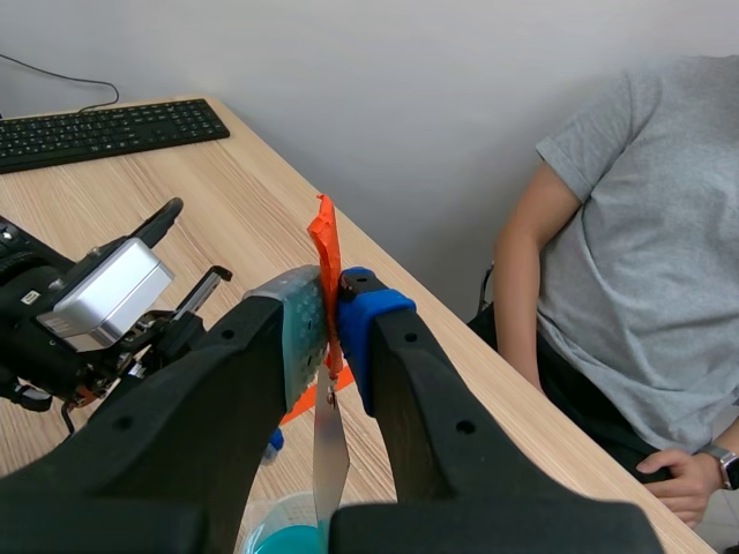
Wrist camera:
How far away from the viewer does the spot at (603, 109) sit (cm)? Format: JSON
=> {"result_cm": 72.5}
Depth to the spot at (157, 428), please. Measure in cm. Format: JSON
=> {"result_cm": 6.4}
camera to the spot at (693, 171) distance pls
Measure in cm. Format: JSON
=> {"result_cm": 64.6}
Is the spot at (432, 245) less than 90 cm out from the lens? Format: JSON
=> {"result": false}
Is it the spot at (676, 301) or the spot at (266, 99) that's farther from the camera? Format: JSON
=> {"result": "spot at (266, 99)"}
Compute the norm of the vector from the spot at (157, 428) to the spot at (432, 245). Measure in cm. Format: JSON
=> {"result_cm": 106.6}
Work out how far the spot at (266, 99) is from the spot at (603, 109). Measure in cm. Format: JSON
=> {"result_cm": 60.5}
